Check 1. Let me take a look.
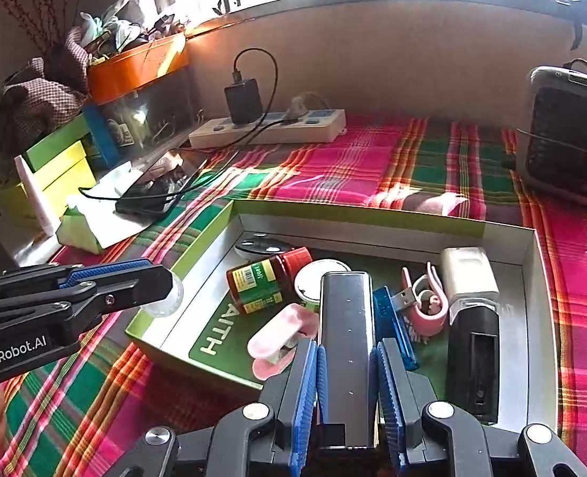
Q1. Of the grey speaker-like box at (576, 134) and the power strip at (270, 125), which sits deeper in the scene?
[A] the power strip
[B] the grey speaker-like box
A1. [A]

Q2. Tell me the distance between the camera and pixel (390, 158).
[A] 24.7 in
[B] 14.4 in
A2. [B]

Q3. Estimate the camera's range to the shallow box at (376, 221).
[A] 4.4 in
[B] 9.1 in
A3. [B]

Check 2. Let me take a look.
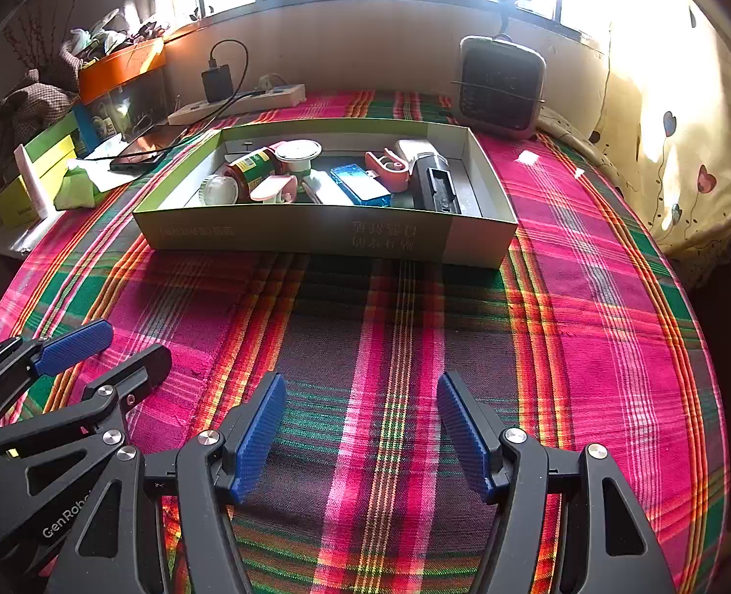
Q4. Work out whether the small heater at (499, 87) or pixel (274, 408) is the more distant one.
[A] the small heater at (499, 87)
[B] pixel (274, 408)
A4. [A]

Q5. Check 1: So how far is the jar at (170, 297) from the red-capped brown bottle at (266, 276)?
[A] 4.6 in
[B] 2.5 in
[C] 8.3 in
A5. [B]

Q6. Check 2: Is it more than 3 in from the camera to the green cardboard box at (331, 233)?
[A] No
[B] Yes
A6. [B]

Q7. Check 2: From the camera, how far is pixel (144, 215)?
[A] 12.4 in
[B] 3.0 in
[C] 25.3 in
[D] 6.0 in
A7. [D]

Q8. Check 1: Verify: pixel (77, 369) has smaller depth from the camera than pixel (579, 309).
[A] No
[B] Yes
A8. [A]

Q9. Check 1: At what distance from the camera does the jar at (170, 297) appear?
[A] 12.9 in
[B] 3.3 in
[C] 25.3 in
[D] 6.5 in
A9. [D]

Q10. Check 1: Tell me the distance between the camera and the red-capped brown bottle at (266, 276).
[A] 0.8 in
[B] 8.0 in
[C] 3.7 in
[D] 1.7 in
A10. [B]

